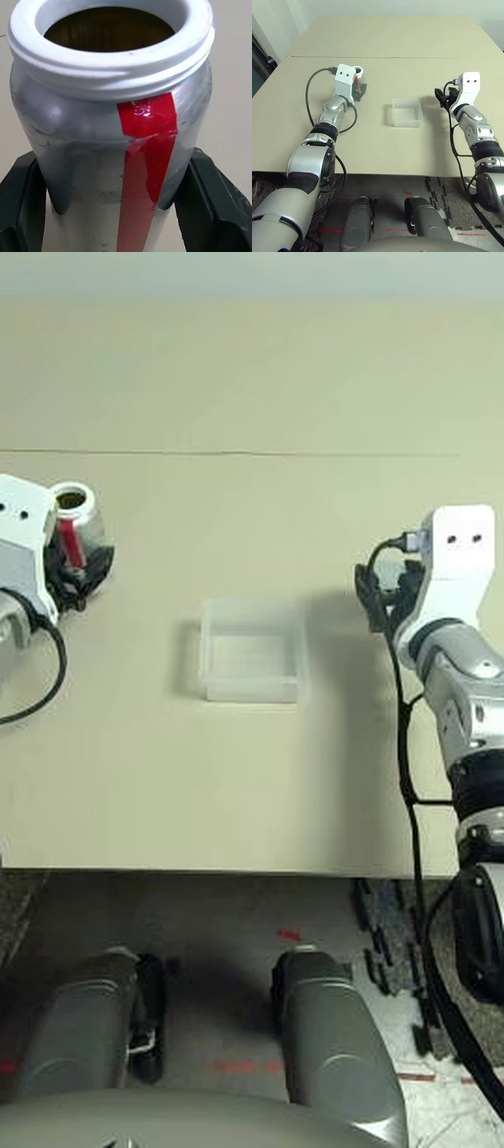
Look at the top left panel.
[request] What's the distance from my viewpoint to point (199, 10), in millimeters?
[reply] 69 millimeters
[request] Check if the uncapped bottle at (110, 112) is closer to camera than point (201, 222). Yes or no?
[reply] yes
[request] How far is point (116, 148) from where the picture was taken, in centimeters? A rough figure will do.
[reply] 6 centimeters
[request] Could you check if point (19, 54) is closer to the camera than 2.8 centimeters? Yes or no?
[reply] no
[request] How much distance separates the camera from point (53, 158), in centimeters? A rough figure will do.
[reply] 7 centimeters
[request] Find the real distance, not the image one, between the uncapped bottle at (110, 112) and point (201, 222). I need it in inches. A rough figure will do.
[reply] 2 inches
